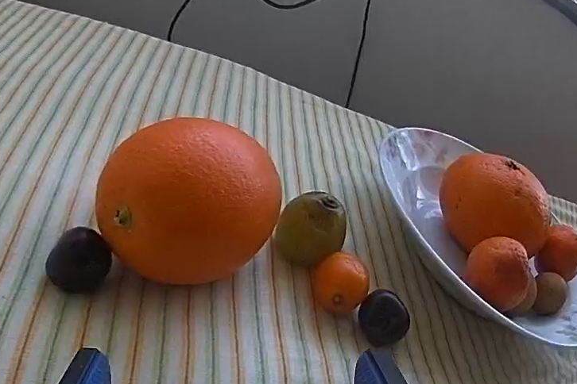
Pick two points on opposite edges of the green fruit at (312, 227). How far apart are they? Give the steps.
Actual span: about 3.5 cm
Opposite edges: (295, 264), (329, 194)
Apparent span = sqrt((329 - 295)^2 + (264 - 194)^2) = 78 px
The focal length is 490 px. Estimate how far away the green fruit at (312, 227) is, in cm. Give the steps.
Depth = focal length * actual span / apparent span = 490 * 3.5 / 78 = 22.0 cm
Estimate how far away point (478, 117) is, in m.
0.570
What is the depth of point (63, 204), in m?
0.203
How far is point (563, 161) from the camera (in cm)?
60.1
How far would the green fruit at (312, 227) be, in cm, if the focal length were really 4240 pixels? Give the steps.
Depth = focal length * actual span / apparent span = 4240 * 3.5 / 78 = 190.3 cm
